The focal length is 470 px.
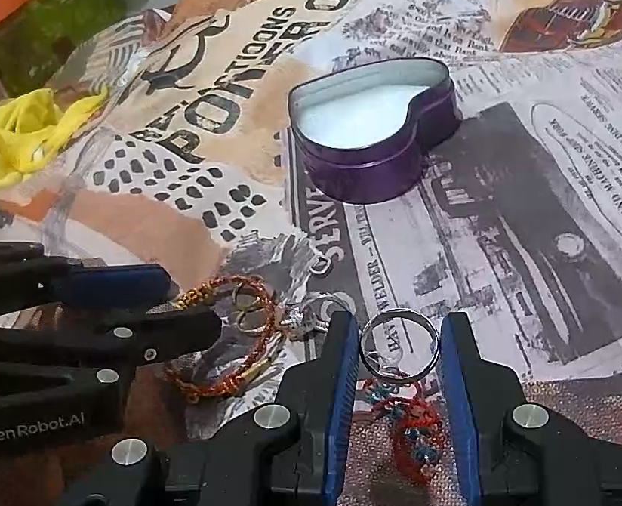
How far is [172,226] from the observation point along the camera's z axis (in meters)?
0.243

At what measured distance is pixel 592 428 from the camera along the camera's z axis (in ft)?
0.413

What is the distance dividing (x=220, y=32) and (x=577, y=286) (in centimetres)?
37.2

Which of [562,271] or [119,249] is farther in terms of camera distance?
[119,249]

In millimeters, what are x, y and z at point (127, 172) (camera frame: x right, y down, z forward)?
(-119, -48, 279)

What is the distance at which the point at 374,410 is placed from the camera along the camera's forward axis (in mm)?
161

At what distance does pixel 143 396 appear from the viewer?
0.590 feet

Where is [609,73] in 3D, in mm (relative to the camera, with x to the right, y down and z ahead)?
(193, -117, 244)

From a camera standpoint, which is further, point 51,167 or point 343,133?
point 51,167

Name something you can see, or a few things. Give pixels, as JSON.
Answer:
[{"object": "silver metal ring", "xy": [398, 342]}, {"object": "red beaded bracelet", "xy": [417, 430]}]

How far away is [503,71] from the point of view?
28.0 centimetres

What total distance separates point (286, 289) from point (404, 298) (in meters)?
0.055

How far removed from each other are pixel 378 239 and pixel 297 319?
0.172 feet

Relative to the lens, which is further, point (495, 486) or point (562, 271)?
point (562, 271)

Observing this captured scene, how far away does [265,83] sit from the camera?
31.8cm

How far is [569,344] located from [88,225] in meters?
0.239

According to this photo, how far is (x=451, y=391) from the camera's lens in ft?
0.318

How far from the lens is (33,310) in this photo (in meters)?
0.198
